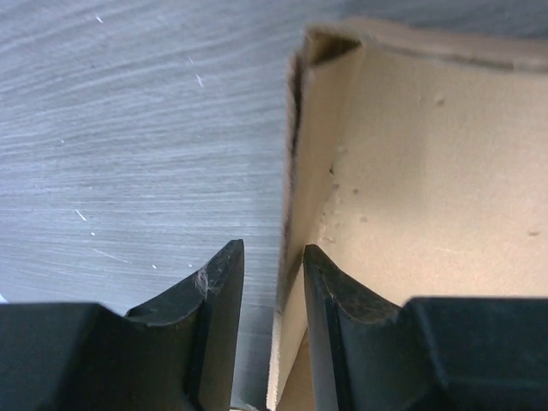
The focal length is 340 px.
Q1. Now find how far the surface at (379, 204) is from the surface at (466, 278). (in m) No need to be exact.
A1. 0.06

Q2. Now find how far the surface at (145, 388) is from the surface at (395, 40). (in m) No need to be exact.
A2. 0.12

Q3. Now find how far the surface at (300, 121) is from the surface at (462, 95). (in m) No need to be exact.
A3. 0.07

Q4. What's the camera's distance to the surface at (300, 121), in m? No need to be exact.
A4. 0.10

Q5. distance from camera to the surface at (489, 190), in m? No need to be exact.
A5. 0.13

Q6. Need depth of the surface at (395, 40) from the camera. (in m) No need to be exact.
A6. 0.11

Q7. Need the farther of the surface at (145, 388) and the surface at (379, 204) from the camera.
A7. surface at (379, 204)

